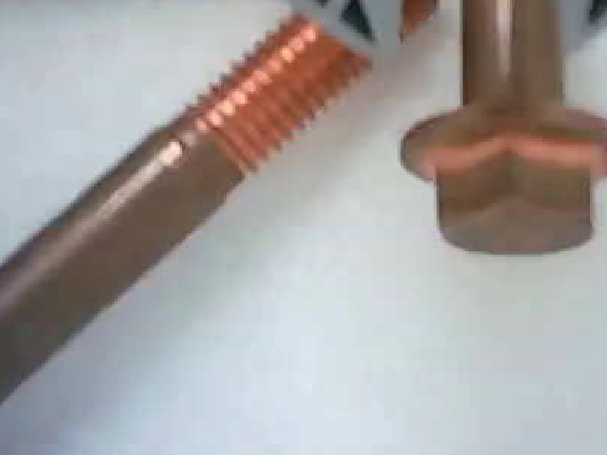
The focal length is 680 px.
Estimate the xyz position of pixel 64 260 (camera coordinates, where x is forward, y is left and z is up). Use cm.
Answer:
(12.6, 4.3, -0.6)

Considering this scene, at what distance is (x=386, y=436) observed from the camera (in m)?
0.18

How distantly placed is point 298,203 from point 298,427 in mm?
59

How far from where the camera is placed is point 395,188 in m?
0.17

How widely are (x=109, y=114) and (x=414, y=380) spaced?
100mm

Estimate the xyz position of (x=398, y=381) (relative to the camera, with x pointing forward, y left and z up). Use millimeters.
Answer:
(177, -24, -39)

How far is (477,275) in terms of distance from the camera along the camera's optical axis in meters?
0.17

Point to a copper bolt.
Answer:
(513, 43)

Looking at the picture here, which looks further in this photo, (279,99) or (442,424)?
(442,424)

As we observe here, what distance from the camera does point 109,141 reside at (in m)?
0.16

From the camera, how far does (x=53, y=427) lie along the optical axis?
179mm

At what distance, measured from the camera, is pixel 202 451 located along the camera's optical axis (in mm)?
182

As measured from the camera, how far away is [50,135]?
164 millimetres

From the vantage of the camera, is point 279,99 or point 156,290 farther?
point 156,290

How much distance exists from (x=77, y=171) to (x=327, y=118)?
0.06m

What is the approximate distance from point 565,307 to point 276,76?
0.10 meters

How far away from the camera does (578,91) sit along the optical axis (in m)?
0.16

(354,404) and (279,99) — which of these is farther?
(354,404)
